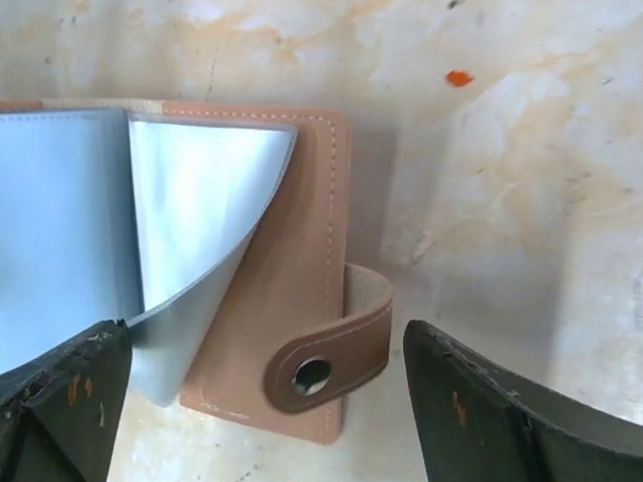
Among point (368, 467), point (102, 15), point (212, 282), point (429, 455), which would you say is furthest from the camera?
point (102, 15)

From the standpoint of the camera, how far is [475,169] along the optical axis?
15.8 centimetres

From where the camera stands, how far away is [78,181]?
14.9 cm

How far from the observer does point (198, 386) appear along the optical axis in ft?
0.58

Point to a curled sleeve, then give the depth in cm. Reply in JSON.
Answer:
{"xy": [198, 207], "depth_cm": 15.0}

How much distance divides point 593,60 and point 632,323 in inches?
2.78

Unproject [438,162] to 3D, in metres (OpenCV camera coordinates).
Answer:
(0.034, -0.023, 0.161)

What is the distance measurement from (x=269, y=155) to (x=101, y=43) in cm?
10.9

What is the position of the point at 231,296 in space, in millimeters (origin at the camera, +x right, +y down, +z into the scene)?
(-28, 17, 162)

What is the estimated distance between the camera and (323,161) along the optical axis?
0.14 metres

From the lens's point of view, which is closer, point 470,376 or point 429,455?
point 470,376

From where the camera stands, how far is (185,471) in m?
0.19

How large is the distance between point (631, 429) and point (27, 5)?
24.8 centimetres

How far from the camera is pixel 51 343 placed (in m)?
0.16

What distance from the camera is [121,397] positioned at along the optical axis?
13.4 centimetres

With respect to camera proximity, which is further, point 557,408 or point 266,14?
point 266,14

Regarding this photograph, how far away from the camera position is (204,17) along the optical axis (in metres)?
0.19

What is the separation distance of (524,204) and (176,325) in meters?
0.10
